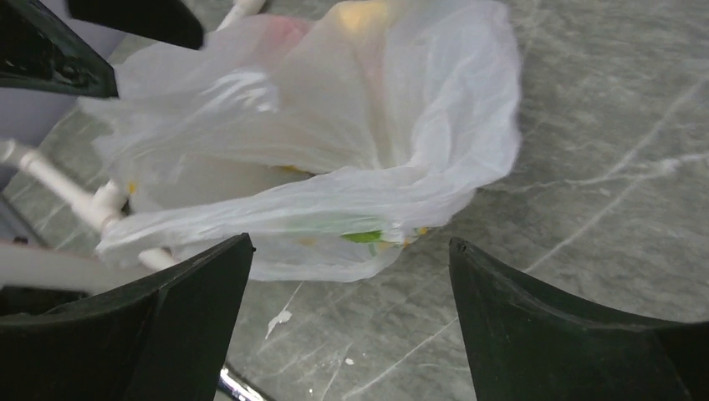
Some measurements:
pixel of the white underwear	not in view
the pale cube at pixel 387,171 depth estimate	no pale cube in this image
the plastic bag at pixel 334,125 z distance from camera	276 mm
